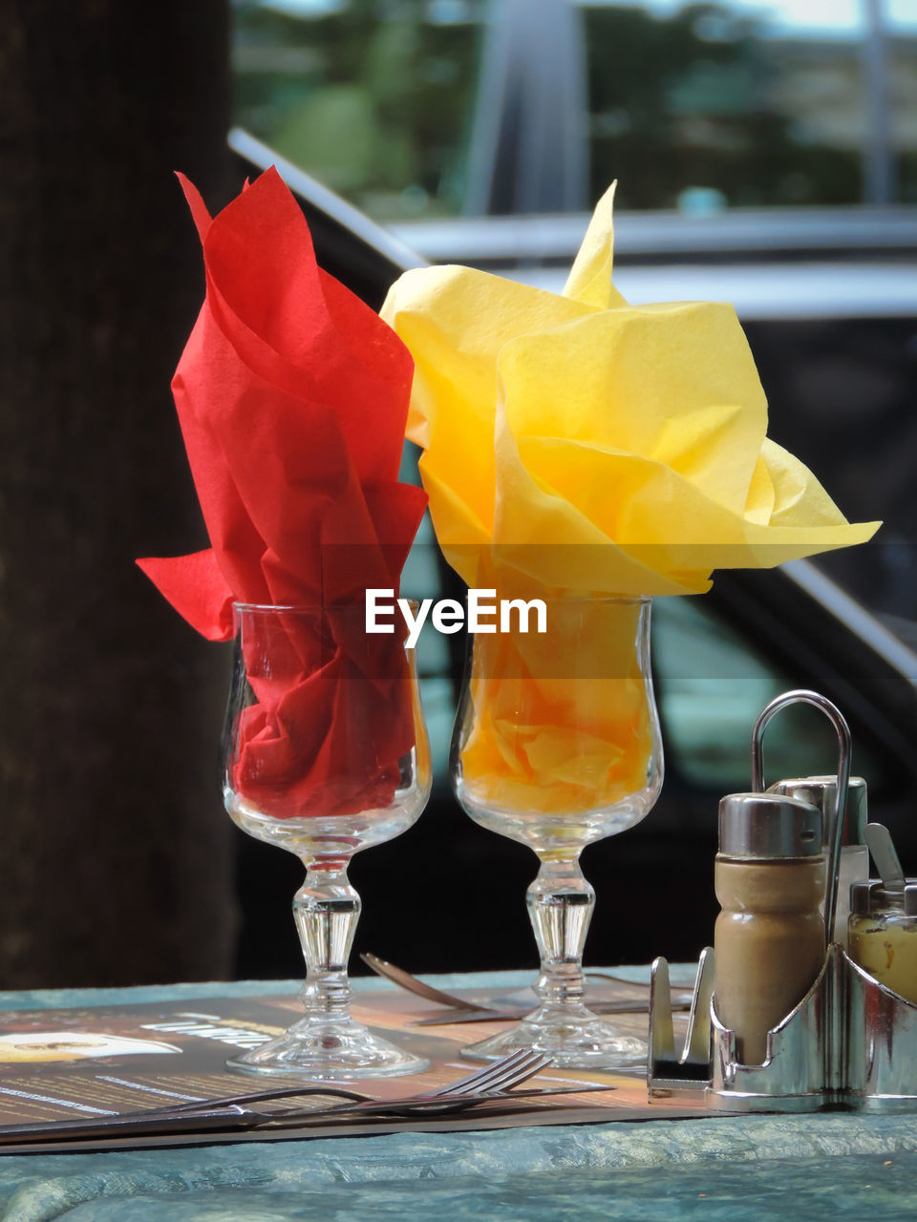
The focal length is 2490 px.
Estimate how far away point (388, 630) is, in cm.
82.1
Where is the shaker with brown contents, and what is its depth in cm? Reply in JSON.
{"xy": [765, 913], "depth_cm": 75.9}
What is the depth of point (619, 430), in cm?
84.3
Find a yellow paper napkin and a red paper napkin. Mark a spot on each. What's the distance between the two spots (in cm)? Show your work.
Yellow paper napkin: pixel (599, 434), depth ~ 84.3 cm
Red paper napkin: pixel (295, 501), depth ~ 81.5 cm
Gap in the image plane ~ 10.4 cm
Depth gap = 84.3 - 81.5 = 2.8 cm
Distance = sqrt(gap in the image plane**2 + depth gap**2) = sqrt(10.4**2 + 2.8**2) = 10.8 cm
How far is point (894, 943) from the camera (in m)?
0.759
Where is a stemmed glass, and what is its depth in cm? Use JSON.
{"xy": [326, 802], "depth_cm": 81.2}
